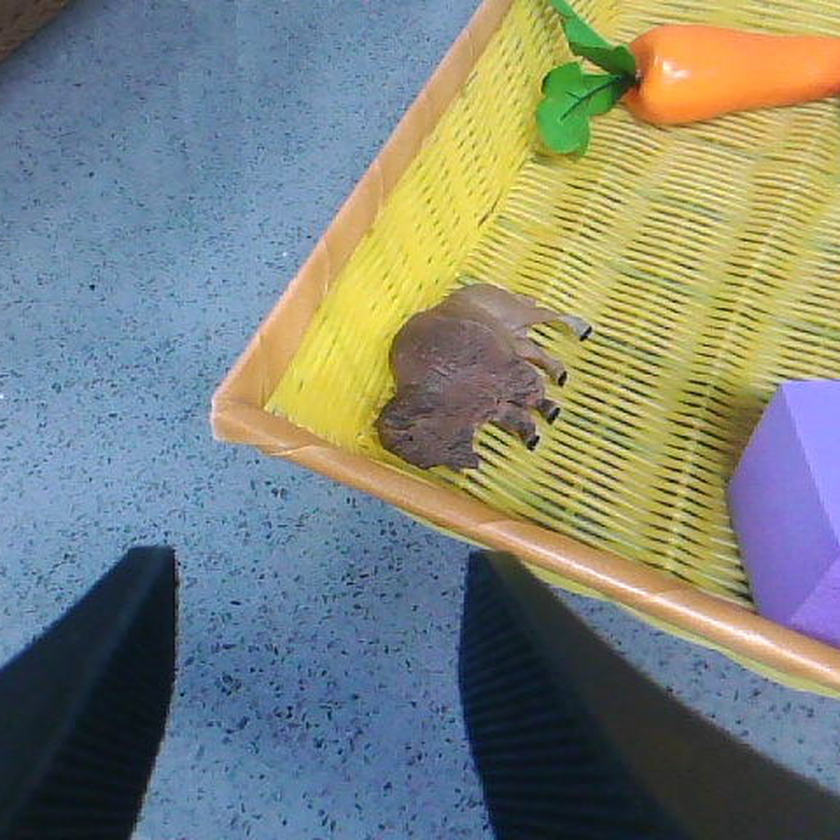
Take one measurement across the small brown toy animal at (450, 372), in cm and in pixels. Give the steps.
Physical size ≈ 6.1 cm
Endpoints: (390, 349), (556, 414)
Size in pixels = √((556 - 390)² + (414 - 349)²) = 178 px
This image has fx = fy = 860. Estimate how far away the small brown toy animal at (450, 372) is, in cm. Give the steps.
Depth = focal length × physical size / size in pixels = 860 × 6.1 / 178 = 29.5 cm
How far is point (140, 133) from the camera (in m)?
0.420
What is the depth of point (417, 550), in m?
0.300
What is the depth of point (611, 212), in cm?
38.0
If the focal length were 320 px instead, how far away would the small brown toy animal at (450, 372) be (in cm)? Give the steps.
Depth = focal length × physical size / size in pixels = 320 × 6.1 / 178 = 11.0 cm
